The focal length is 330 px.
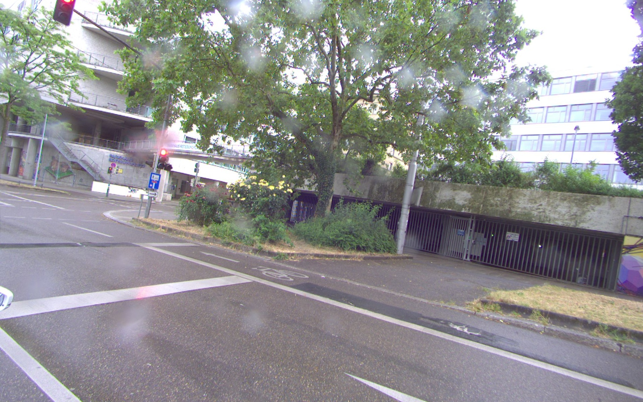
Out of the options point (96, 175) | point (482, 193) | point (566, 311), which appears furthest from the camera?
point (96, 175)

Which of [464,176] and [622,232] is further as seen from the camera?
[464,176]

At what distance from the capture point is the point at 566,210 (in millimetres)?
15183

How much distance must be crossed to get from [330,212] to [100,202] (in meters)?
18.6

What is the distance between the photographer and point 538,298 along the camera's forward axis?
7.90 metres

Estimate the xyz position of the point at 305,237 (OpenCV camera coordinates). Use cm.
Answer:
(-72, 109, 1388)

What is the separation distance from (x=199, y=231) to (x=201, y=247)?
8.70 feet

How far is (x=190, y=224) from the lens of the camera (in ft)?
48.4

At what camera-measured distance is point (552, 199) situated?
15.6m

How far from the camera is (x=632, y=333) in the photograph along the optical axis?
219 inches

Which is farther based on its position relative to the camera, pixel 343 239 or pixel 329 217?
pixel 329 217

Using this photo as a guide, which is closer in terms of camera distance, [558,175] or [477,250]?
[558,175]

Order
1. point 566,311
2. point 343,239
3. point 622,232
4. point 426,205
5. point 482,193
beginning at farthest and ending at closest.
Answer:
1. point 426,205
2. point 482,193
3. point 622,232
4. point 343,239
5. point 566,311

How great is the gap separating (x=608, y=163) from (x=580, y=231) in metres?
34.2

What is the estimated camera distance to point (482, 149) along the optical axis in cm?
1066

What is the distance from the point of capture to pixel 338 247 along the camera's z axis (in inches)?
500

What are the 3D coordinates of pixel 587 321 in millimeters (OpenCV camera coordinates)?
(4725, 1916, 5892)

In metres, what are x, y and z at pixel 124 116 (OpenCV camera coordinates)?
(-21.97, -10.01, 36.61)

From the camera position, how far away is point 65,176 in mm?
37263

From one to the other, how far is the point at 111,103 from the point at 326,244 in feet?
125

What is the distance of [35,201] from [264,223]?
14792 mm

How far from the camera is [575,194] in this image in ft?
49.7

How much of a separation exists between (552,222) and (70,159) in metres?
43.8
